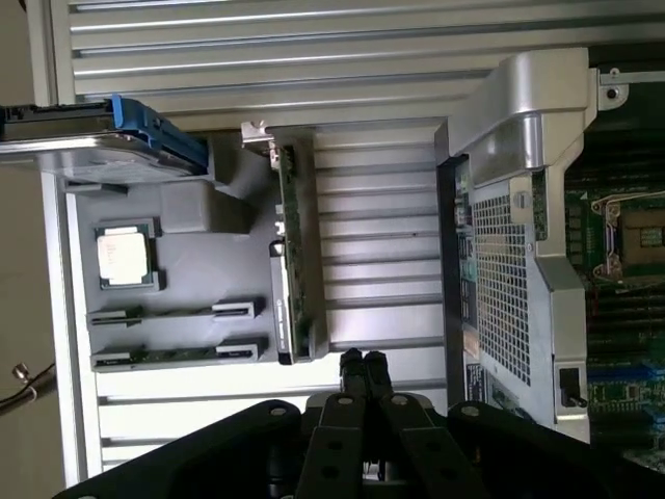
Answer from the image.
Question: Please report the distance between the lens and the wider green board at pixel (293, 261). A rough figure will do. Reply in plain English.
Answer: Roughly 305 mm.

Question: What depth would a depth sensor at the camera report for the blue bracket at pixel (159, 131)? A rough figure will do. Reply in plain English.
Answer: Estimated at 241 mm.

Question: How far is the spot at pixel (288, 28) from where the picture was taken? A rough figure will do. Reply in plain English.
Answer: Roughly 365 mm from the viewpoint.

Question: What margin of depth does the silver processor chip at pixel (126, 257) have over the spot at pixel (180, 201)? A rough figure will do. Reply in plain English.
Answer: 126 mm more distance.

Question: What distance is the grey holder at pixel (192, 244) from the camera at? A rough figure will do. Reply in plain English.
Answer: I'd say 364 mm.

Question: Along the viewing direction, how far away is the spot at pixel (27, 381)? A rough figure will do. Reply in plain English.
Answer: Maybe 562 mm.

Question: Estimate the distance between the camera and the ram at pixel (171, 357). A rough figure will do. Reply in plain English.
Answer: About 363 mm from the camera.

